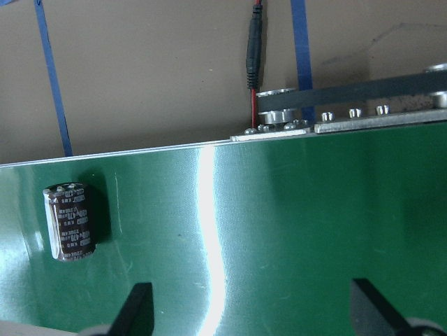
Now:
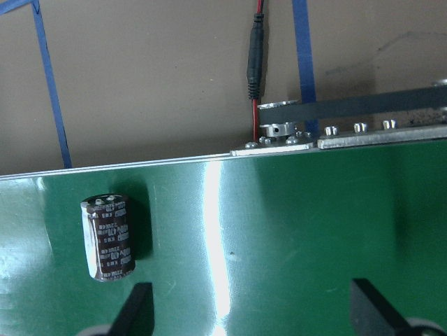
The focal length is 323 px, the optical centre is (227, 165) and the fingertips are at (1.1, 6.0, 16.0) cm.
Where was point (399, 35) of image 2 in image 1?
[393, 26]
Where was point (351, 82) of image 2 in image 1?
[346, 72]
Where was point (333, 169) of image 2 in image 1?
[329, 153]
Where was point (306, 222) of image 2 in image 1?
[306, 207]
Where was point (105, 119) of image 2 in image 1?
[106, 109]
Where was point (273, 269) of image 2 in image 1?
[271, 258]
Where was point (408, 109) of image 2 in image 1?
[402, 95]
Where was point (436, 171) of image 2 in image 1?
[426, 154]
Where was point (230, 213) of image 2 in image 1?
[228, 198]
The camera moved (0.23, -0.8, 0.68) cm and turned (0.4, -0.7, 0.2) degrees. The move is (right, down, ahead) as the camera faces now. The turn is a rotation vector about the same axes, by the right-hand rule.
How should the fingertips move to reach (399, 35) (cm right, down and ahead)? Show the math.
In image 1: (393, 26)
Lens distortion: small
Corrected for the turn = (393, 26) rotated by (-0.4, 0.7, -0.2) degrees = (397, 27)
Disparity in y = 27 - 35 = -8 px, too small to triangulate
Estimated depth: about 20.6 cm
Right of the camera = (x - centre x) * depth / focal length = (399 - 227) * 20.6 / 323 = 11.0 cm
Down from the camera = (y - centre y) * depth / focal length = (35 - 165) * 20.6 / 323 = -8.3 cm
Offset = (right, down, depth) - fingertips = (11.0, -8.3, 20.6) - (1.1, 6.0, 16.0) = (9.9, -14.3, 4.6) cm
Between the fingers? no
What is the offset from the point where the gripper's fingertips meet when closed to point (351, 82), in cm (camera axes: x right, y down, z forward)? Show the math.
In image 1: (346, 72)
Lens distortion: small
Corrected for the turn = (346, 72) rotated by (-0.4, 0.7, -0.2) degrees = (350, 74)
Disparity in y = 74 - 82 = -8 px, too small to triangulate
Estimated depth: about 22.1 cm
Right of the camera = (x - centre x) * depth / focal length = (351 - 227) * 22.1 / 323 = 8.5 cm
Down from the camera = (y - centre y) * depth / focal length = (82 - 165) * 22.1 / 323 = -5.7 cm
Offset = (right, down, depth) - fingertips = (8.5, -5.7, 22.1) - (1.1, 6.0, 16.0) = (7.4, -11.7, 6.1) cm
Between the fingers? no
